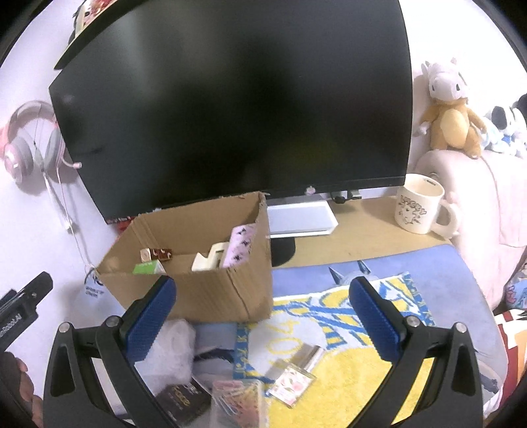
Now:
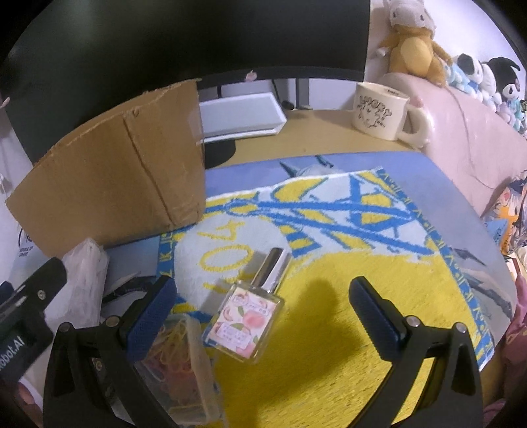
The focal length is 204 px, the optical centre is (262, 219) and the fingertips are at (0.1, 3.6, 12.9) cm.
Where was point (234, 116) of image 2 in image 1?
[295, 220]
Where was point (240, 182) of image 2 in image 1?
[298, 286]
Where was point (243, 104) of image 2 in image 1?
[303, 211]
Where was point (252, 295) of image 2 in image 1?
[299, 373]
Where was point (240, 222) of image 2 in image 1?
[296, 321]
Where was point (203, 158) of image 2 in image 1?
[271, 257]
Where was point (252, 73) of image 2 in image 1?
[311, 188]
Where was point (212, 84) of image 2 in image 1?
[277, 197]
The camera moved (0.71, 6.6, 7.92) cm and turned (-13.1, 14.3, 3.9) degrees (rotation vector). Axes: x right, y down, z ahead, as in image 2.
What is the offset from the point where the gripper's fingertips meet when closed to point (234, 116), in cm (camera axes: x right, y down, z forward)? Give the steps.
Match in image 1: (295, 220)
Lens distortion: too large to triangulate
Estimated depth ≈ 25.3 cm
Right of the camera ≈ -3.9 cm
Down from the camera ≈ -14.1 cm
From the fingertips = (right, down, depth) - fingertips = (-3.9, -14.1, 25.3) - (0.1, 3.6, 12.9) = (-4.0, -17.7, 12.4) cm
Between the fingers? no
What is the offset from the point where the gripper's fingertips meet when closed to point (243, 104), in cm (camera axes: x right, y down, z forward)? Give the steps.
Match in image 1: (303, 211)
Lens distortion: too large to triangulate
Estimated depth ≈ 24.3 cm
Right of the camera ≈ -2.5 cm
Down from the camera ≈ -15.4 cm
From the fingertips = (right, down, depth) - fingertips = (-2.5, -15.4, 24.3) - (0.1, 3.6, 12.9) = (-2.6, -19.0, 11.4) cm
Between the fingers? no
